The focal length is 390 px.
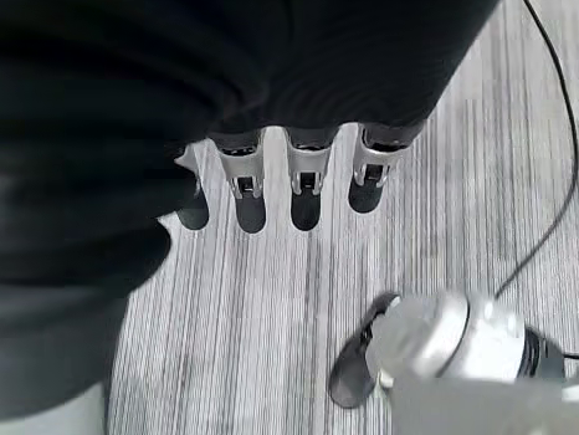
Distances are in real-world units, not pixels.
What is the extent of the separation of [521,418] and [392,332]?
0.150 metres

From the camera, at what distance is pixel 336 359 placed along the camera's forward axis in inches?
22.95

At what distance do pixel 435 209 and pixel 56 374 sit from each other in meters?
0.637

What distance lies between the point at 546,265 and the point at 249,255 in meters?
0.463

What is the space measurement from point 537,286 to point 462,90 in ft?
1.114

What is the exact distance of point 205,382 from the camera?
0.561 meters

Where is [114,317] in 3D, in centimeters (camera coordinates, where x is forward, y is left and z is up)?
(7.2, 3.2, -1.9)

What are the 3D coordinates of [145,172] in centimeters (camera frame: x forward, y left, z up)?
(6.2, 2.3, 0.7)

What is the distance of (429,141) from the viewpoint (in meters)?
0.658

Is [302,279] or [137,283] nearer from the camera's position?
[137,283]

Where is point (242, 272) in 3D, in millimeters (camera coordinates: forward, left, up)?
(600, 72, -86)

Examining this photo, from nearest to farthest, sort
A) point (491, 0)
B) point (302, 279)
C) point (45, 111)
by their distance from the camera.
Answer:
point (45, 111) < point (491, 0) < point (302, 279)

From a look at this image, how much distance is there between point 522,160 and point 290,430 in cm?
56.2

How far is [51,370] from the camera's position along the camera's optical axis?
61mm

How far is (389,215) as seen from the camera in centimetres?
63.3

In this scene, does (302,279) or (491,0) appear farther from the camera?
(302,279)

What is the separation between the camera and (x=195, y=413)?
0.551 metres

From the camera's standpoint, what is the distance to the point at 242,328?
1.907 feet

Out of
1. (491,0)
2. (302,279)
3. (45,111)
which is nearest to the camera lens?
(45,111)

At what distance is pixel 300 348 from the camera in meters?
0.582

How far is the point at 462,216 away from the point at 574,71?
327 millimetres

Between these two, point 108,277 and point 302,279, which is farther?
point 302,279

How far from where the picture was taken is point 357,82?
0.086 m
